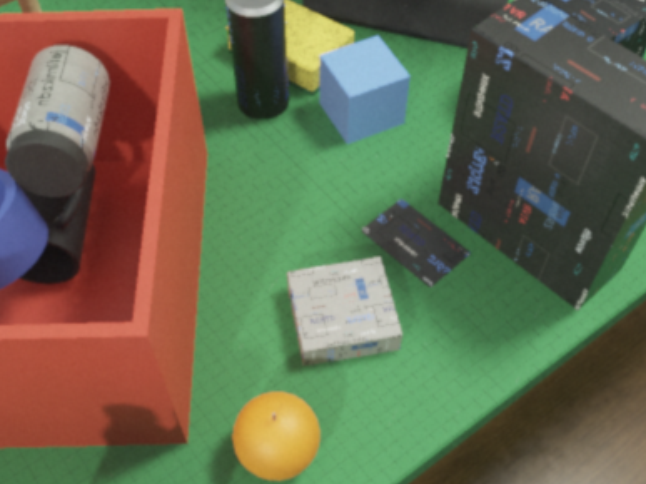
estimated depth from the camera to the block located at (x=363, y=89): 744 millimetres
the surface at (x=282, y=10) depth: 719 millimetres
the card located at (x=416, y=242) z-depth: 718 millimetres
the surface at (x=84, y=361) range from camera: 492 millimetres
